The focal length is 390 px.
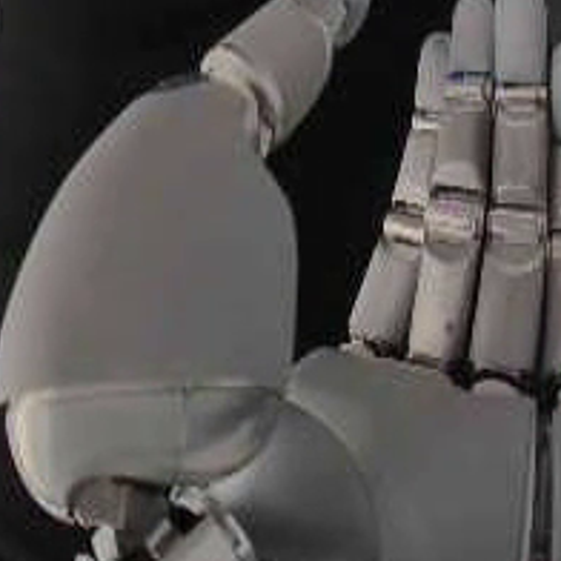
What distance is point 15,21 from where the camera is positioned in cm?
103.0

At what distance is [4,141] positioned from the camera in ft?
3.346

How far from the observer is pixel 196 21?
2.475 feet

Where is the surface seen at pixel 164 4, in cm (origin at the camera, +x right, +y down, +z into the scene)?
(-28.1, -48.5, 78.7)

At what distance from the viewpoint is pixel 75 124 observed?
88.6 centimetres

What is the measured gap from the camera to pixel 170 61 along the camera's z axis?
776 millimetres

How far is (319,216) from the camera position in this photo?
2.029 ft

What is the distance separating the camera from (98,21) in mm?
868

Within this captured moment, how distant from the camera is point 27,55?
0.989 meters

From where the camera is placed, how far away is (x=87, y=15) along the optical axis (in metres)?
0.887
